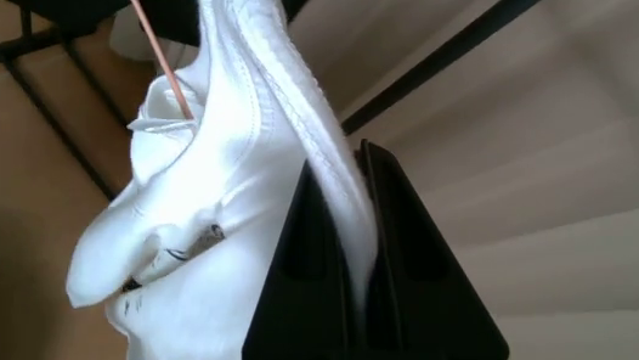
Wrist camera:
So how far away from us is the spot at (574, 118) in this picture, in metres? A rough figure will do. 0.54
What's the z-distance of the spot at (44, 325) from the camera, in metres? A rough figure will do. 0.95
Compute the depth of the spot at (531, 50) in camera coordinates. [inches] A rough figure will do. 21
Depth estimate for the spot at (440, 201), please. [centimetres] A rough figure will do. 78
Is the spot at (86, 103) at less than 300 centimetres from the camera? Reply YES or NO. YES.
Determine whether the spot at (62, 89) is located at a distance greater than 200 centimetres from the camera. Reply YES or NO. NO.
